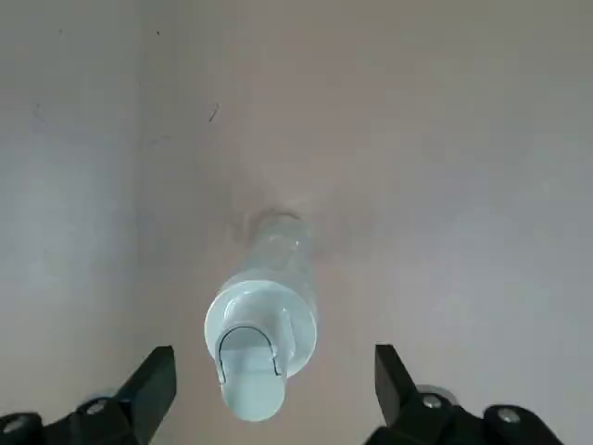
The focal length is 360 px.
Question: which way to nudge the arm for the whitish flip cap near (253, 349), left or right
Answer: left

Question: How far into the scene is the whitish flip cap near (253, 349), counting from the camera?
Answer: 0.158 metres

